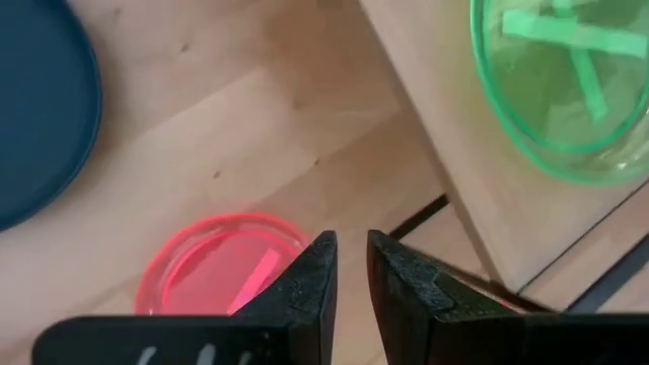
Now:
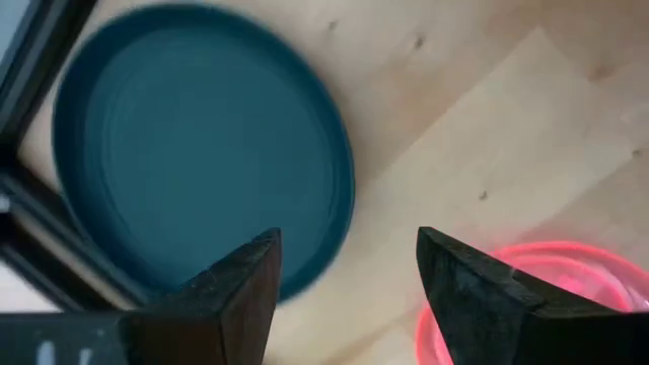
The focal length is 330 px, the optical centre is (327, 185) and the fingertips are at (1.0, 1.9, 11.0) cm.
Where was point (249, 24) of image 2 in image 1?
out of view
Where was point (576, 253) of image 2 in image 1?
[284, 228]
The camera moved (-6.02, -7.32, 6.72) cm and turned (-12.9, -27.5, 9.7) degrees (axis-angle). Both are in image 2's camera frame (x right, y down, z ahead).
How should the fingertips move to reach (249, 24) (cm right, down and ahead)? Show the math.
In image 1: out of view, so can't triangulate
Depth ≈ 17.7 cm
Right of the camera = (x - centre x) × depth / focal length = (249 - 327) × 17.7 / 330 = -4.2 cm
Down from the camera = (y - centre y) × depth / focal length = (24 - 185) × 17.7 / 330 = -8.6 cm
From the fingertips = (right, down, depth) - fingertips = (-4.2, -8.6, 17.7) - (1.0, 1.9, 11.0) = (-5.2, -10.5, 6.7) cm
Between the fingers? no
